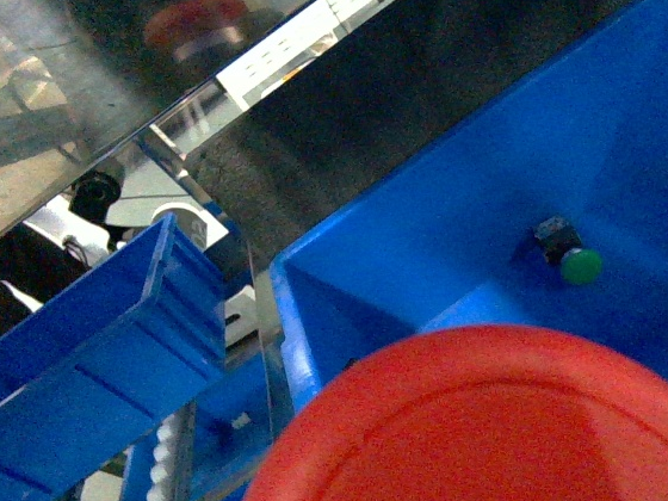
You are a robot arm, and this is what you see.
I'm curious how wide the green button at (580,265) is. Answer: Roughly 39 mm.
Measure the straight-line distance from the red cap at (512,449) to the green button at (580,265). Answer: 383 mm or so.
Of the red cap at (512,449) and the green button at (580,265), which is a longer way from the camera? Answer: Looks like the green button.
